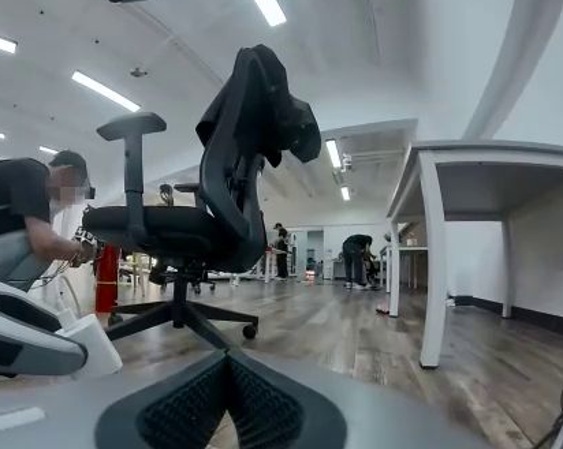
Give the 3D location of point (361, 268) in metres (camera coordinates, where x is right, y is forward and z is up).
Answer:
(1.515, 3.821, -0.786)

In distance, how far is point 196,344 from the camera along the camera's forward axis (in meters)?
0.628

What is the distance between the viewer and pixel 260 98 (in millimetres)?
715

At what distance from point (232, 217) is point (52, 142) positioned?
273.04 inches

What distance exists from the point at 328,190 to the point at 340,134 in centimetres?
312.1

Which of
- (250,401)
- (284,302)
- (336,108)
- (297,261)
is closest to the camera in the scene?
(250,401)

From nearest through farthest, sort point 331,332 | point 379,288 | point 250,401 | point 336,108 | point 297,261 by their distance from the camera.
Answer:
point 250,401 → point 331,332 → point 336,108 → point 379,288 → point 297,261

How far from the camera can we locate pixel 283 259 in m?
4.827

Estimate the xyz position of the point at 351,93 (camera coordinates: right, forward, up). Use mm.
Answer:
(1037, 2716, 1825)

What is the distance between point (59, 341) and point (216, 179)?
1.551 ft

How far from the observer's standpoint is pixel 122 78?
256.8 centimetres

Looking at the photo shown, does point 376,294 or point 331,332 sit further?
point 376,294

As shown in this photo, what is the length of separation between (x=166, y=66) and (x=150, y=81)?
46.4cm

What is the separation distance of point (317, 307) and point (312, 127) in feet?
4.640

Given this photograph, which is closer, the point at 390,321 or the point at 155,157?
the point at 390,321

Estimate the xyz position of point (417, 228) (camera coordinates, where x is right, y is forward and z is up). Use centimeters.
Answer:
(261.4, 379.0, -2.7)

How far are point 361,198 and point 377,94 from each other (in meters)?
3.298

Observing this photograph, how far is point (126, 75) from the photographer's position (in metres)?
2.550

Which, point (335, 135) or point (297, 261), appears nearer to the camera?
point (335, 135)

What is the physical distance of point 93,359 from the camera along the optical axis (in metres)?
0.096

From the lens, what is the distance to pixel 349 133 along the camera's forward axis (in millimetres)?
2798

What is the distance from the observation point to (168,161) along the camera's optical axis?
3.743 m

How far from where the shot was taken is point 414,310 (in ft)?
5.217
